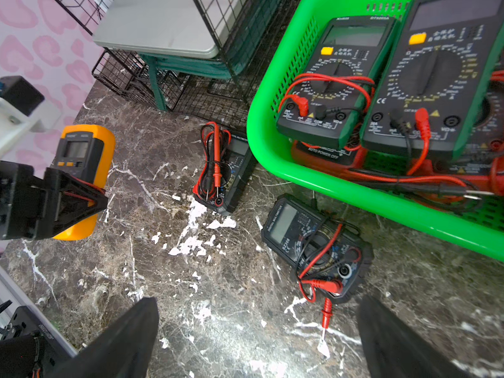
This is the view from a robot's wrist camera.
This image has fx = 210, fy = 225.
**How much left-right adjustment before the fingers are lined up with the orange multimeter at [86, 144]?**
214 millimetres to the left

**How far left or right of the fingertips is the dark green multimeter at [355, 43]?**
111 millimetres to the right

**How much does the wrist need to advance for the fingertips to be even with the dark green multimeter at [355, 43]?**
About 226 millimetres

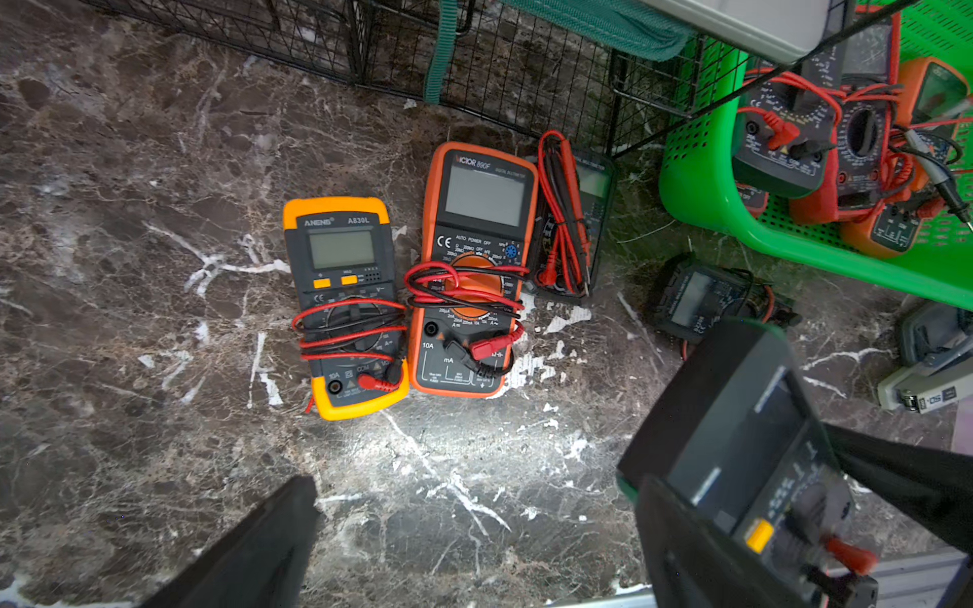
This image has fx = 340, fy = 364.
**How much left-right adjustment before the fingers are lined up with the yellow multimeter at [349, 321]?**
82 millimetres to the left

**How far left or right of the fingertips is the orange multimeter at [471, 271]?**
3 millimetres to the left

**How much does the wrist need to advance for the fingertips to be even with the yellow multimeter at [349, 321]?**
About 132 millimetres

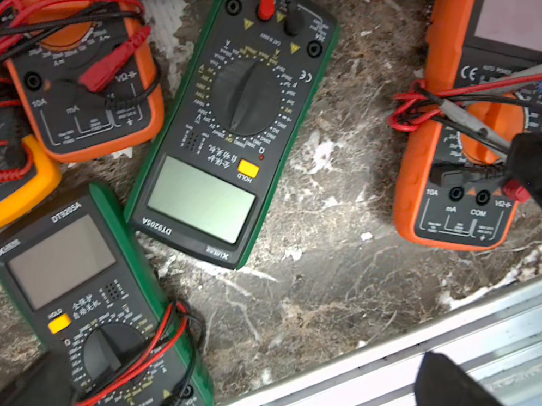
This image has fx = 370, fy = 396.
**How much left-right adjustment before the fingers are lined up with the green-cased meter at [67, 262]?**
112 millimetres to the left

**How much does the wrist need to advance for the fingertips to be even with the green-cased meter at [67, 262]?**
About 120 millimetres

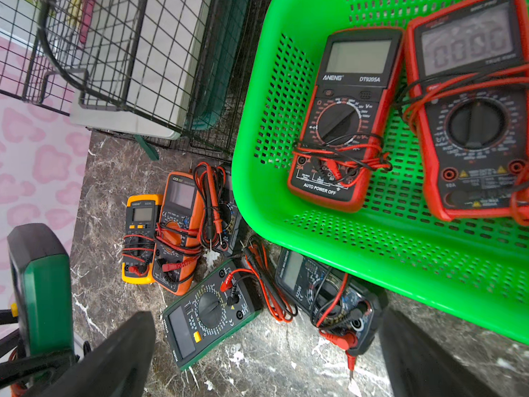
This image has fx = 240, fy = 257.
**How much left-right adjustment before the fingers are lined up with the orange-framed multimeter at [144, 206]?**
217 millimetres to the left

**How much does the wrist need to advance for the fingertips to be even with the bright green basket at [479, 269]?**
About 81 millimetres

